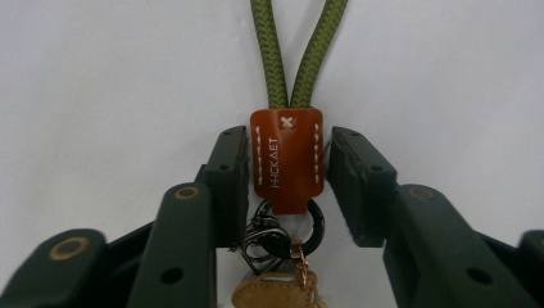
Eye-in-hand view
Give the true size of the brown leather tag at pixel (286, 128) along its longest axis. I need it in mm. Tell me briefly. My estimate is 39 millimetres.
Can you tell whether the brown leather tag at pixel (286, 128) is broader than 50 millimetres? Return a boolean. false
